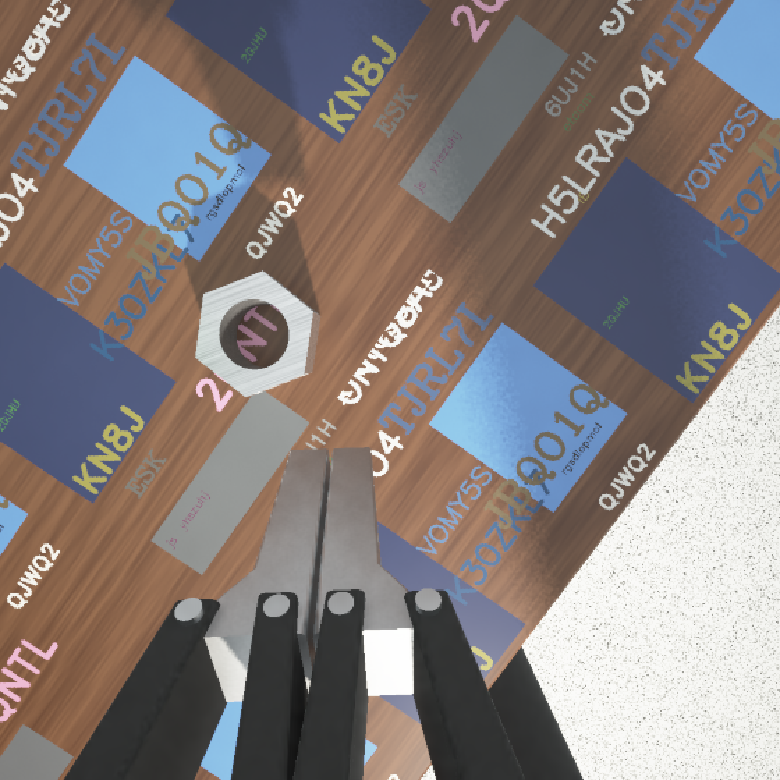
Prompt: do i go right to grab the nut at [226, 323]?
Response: Nope

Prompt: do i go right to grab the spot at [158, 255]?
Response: Nope

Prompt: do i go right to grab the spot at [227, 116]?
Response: Nope

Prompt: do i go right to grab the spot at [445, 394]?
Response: Yep

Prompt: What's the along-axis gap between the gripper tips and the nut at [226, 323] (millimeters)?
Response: Close to 65 millimeters.

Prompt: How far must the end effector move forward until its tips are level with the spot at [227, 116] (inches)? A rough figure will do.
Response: Estimated 4 inches.

